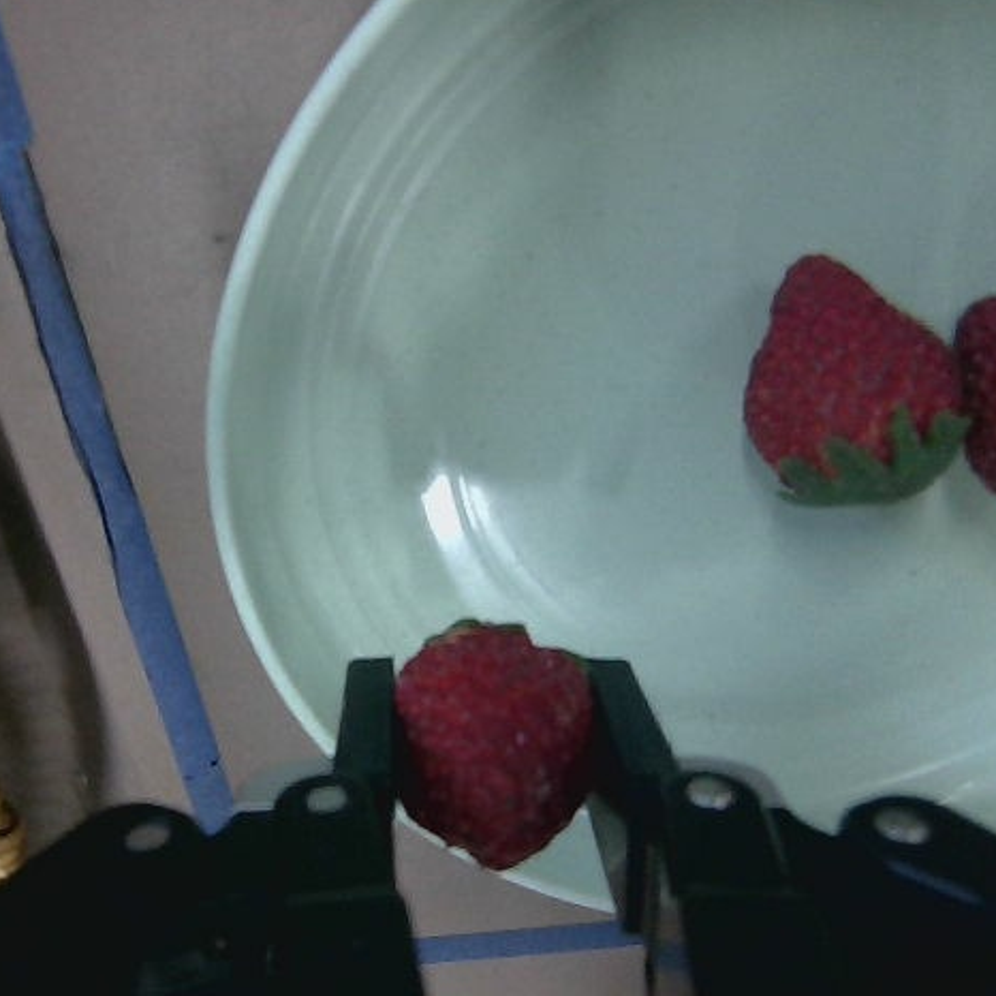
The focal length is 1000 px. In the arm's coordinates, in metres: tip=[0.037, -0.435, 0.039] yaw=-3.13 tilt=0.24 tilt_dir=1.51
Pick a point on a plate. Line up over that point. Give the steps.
Plate: at (548, 184)
Where the gripper would land: (492, 721)
Offset right in the image ≈ 0.010 m
Offset up in the image ≈ 0.077 m
Image right, in the arm's axes = (cos(yaw), sin(yaw)) = (cos(-3.13), sin(-3.13)) = (-1.000, -0.012)
Image up, in the arm's axes = (-sin(yaw), cos(yaw)) = (0.012, -1.000)
Move = offset right · image right + offset up · image up = 0.010 · (-1.000, -0.012) + 0.077 · (0.012, -1.000) = (-0.009, -0.077) m
Goal = tip + move = (0.037, -0.435) + (-0.009, -0.077) = (0.028, -0.512) m
Length of the move = √((-0.009)² + (-0.077)²) = 0.078 m
Lined up to begin with (within 0.02 m)? 0.078 ≥ 0.02, so no
